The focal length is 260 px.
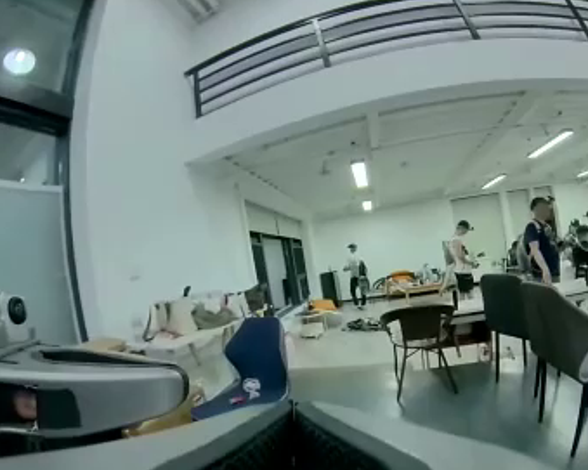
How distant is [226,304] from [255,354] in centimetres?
67.1

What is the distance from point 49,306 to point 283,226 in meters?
4.69

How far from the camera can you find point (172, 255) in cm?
244.6

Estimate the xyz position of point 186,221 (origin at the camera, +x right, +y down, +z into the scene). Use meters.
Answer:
(-1.167, -0.169, 2.747)

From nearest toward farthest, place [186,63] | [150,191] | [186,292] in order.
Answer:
[186,292] < [150,191] < [186,63]

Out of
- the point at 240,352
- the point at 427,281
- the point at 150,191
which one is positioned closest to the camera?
the point at 240,352

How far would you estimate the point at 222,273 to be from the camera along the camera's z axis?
318.5cm

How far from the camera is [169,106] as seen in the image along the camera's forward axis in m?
2.77

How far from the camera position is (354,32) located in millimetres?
2594

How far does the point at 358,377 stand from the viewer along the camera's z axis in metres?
2.19

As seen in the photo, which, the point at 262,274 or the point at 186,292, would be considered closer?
the point at 186,292

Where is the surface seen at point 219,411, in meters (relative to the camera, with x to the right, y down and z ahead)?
(-0.388, 0.899, 1.130)

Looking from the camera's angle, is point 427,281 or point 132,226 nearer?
point 132,226

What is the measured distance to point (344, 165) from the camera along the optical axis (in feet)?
14.81

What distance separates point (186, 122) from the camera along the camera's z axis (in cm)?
304.5

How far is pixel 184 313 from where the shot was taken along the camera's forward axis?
66.68 inches

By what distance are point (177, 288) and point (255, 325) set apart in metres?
1.30

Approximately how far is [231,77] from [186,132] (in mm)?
882

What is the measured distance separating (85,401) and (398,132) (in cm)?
403.8

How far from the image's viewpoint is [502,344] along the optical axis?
2083 mm

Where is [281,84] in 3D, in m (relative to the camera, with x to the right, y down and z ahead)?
(-0.122, -1.572, 2.586)

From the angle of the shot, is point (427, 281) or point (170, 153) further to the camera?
point (427, 281)

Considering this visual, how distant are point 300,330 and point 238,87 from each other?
165.66 inches
